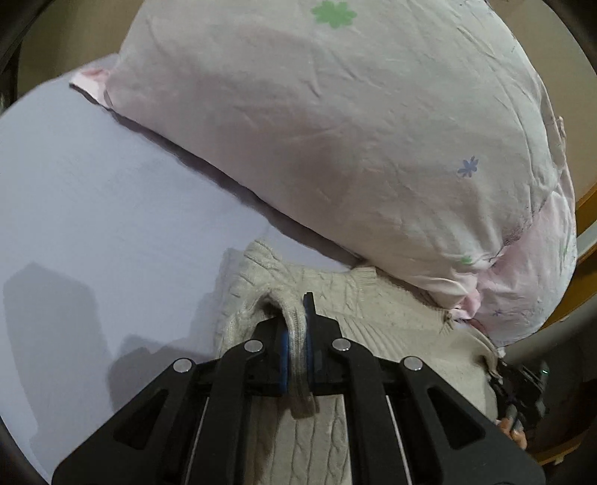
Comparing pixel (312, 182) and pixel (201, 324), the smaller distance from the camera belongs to pixel (201, 324).
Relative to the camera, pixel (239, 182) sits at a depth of 17 centimetres.
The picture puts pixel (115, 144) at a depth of 12 centimetres.
